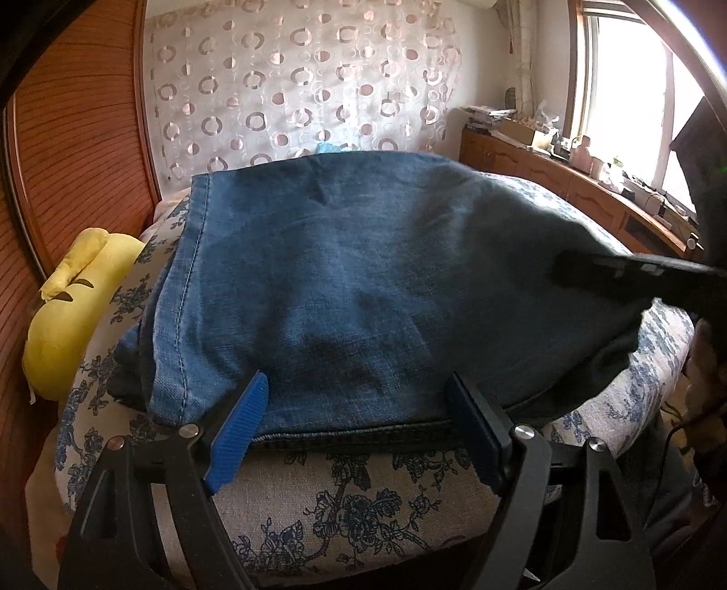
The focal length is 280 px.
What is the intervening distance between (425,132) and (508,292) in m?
2.21

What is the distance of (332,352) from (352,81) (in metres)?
2.13

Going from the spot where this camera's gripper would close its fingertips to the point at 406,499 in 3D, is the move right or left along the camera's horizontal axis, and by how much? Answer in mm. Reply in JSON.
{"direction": "right", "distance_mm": 20}

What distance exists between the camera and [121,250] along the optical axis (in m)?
0.39

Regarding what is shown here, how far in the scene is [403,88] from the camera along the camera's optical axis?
159.1 cm

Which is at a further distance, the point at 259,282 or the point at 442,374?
the point at 259,282

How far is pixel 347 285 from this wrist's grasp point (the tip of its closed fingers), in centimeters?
4.7

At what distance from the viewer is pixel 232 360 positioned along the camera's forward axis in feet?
0.37

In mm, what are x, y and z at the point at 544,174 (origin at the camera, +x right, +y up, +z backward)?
(1114, 779, -1276)

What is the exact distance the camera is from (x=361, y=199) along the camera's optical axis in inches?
8.08

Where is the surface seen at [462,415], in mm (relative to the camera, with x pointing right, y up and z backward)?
(37, -39, -89)

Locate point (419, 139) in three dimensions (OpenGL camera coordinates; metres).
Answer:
(0.473, 1.286, -1.870)

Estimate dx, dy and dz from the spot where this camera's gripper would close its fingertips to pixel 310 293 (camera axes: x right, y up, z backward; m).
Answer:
(-0.023, 0.041, -0.008)

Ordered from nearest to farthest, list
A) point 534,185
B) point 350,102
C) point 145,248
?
point 145,248
point 534,185
point 350,102

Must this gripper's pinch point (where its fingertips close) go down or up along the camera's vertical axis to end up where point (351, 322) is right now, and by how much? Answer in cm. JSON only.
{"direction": "up", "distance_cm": 2.7}

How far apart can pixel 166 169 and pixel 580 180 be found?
272.3cm

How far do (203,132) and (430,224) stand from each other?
6.943 ft

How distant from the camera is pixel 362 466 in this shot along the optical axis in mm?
105

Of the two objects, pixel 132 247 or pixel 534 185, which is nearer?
pixel 132 247

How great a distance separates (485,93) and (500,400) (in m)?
2.58

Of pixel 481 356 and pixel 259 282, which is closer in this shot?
pixel 481 356

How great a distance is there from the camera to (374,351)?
118 millimetres

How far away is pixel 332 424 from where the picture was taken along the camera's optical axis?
101 millimetres

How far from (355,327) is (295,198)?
13.2cm

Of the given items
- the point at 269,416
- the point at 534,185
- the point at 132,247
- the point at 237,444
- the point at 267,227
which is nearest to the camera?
the point at 237,444

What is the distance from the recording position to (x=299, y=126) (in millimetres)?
1677

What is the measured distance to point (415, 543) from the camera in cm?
7.8
